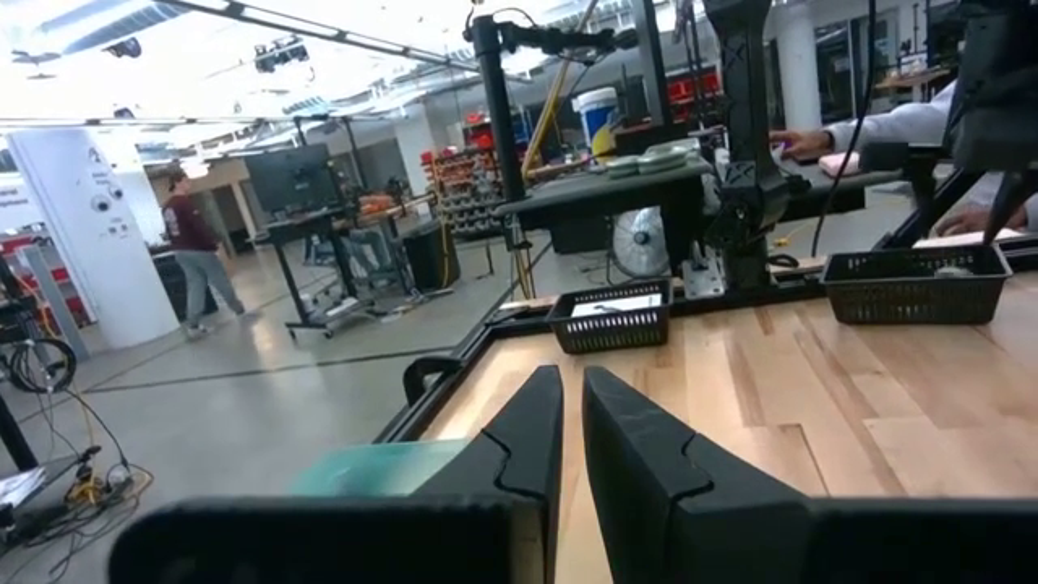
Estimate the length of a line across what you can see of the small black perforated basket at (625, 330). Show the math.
True size ~ 14.0 cm
Edges: (550, 324), (668, 310)
Size in pixels = sqrt((668 - 550)**2 + (324 - 310)**2) = 119 px
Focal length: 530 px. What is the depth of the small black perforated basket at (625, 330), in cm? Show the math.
Distance = focal length * true size / size in pixels = 530 * 14.0 / 119 = 62.4 cm
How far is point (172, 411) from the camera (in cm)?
324.4
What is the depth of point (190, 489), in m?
2.316
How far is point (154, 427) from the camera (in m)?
3.078
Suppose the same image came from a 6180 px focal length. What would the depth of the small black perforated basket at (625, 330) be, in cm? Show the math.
Distance = focal length * true size / size in pixels = 6180 * 14.0 / 119 = 727.1 cm
